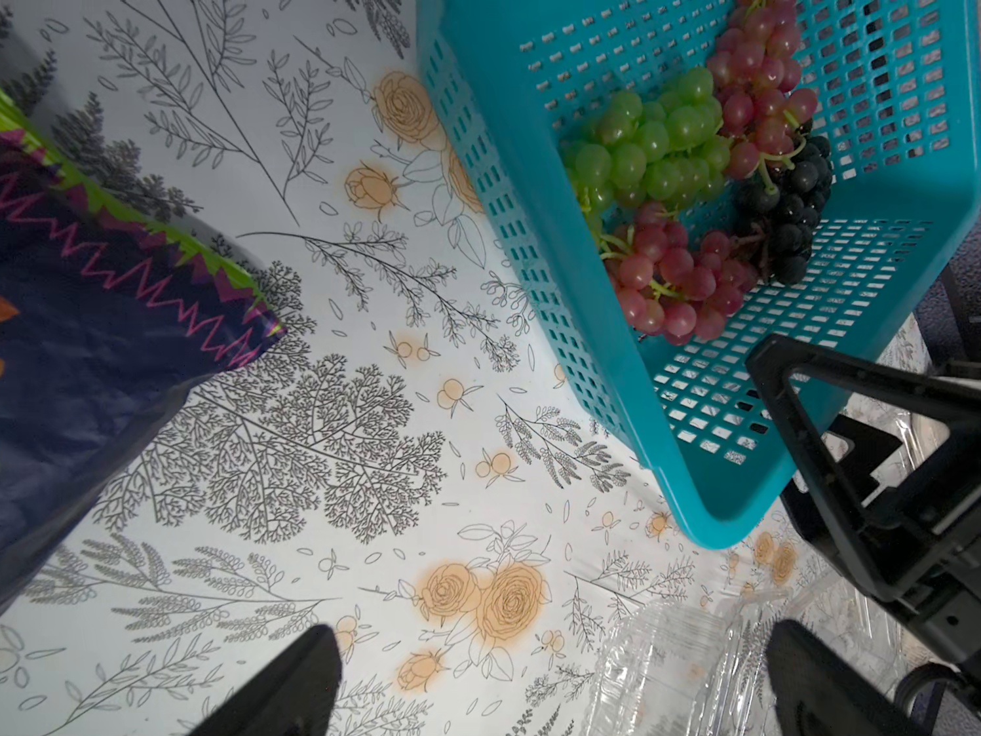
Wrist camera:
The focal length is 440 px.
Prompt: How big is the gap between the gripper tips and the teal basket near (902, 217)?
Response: Distance is 38.1 centimeters.

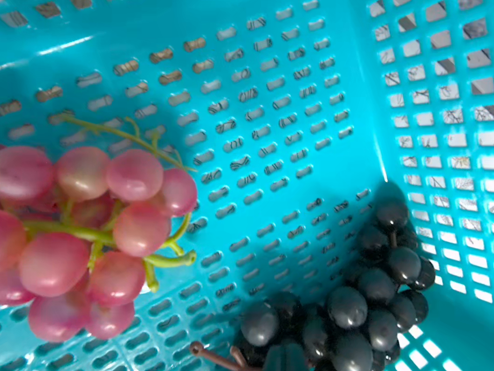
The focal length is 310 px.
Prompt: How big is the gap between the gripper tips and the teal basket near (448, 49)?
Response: Distance is 12.4 centimeters.

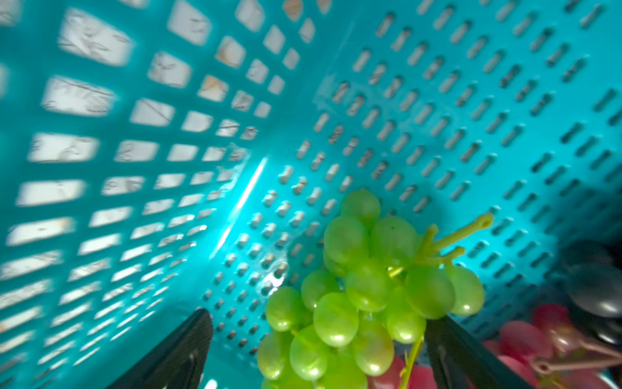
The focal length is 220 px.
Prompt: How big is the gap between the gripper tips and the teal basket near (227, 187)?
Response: Distance is 6.9 centimeters.

